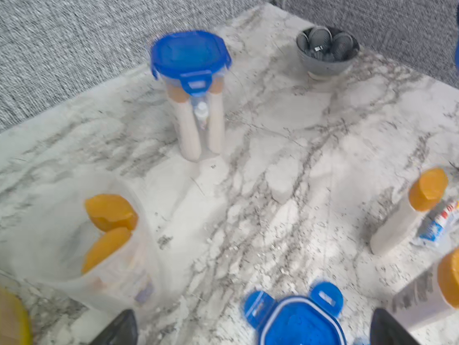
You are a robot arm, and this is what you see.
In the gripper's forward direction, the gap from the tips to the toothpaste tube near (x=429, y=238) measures 7.6 inches.
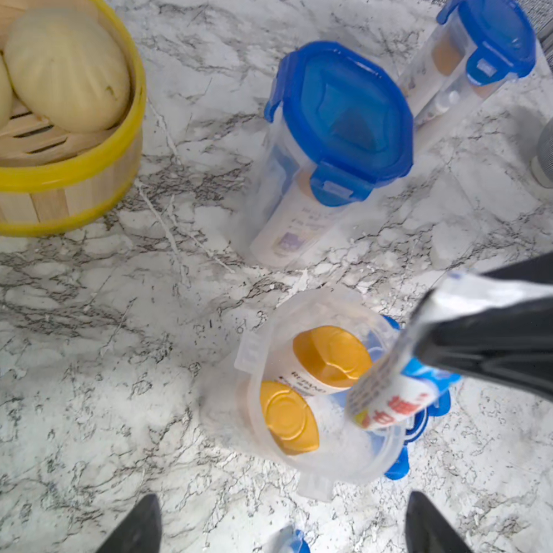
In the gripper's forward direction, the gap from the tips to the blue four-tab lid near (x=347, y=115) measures 6.4 inches.
